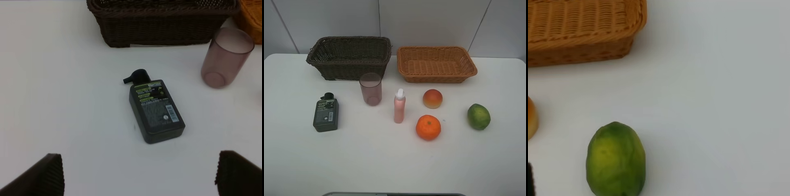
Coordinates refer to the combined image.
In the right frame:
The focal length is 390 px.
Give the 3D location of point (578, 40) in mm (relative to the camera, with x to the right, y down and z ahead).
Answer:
(-98, -71, 481)

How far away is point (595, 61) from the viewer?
546 millimetres

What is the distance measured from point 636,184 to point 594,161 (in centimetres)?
4.6

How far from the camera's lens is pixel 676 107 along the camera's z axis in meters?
0.48

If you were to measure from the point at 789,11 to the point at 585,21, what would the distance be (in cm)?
30.5

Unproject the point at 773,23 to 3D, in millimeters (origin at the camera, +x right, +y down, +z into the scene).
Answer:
(166, -108, 573)

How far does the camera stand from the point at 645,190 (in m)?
0.41

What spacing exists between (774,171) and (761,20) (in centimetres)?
25.0

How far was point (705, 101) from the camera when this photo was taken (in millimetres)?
486

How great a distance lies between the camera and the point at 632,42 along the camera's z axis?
1.734ft

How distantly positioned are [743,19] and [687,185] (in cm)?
28.4

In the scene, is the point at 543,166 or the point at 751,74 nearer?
the point at 543,166

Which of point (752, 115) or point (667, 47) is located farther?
point (667, 47)

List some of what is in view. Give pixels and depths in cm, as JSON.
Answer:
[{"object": "green fruit", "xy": [616, 163], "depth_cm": 37.1}]

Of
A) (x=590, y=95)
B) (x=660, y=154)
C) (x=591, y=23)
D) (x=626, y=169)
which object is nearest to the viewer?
(x=626, y=169)

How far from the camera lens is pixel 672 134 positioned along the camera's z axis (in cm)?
45.8

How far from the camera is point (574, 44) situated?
0.48m

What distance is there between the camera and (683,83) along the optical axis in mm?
508
